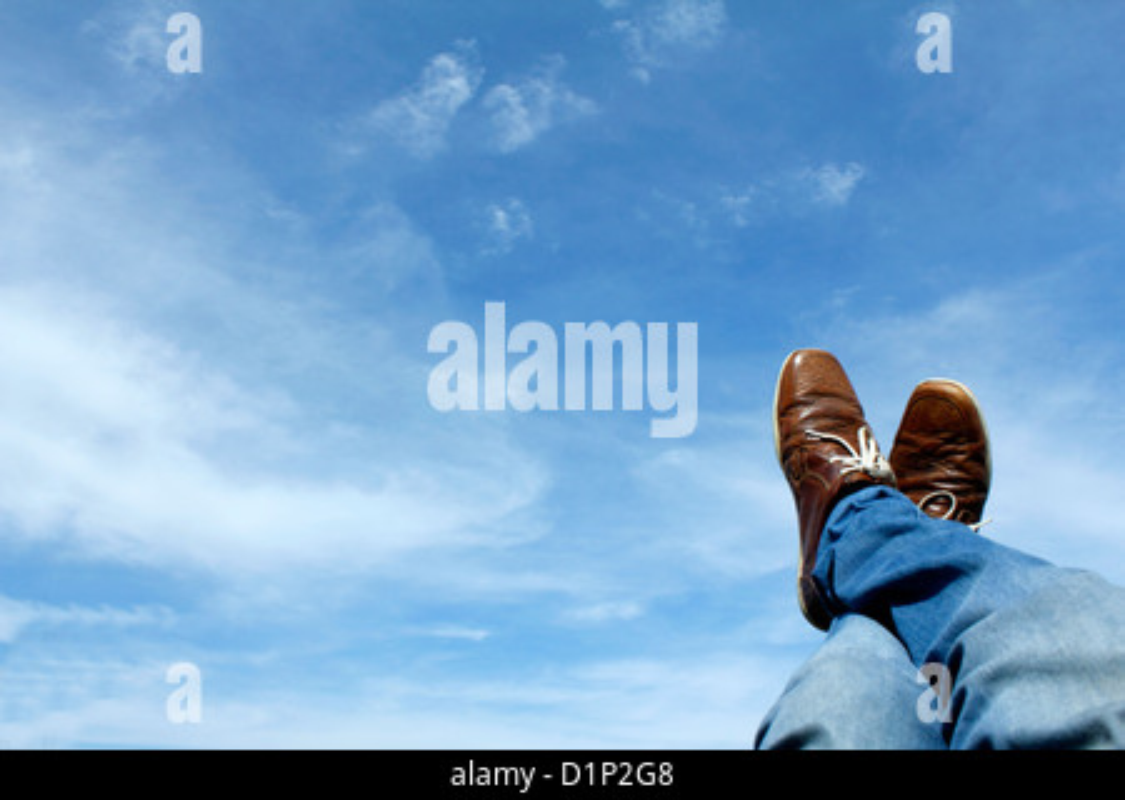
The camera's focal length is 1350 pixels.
The estimated depth of the surface at (1123, 653) from the camera is 0.867 meters.
The depth of the brown leather shoe at (821, 456) is 1.393 meters.
In this image, the depth of the shoe lace at (858, 458) is roughly 1.362 meters.
The camera sees the surface at (941, 441) at a depth of 1.547 meters.
The estimated distance from the shoe lace at (858, 458) to the surface at (941, 441) is 0.230 meters.
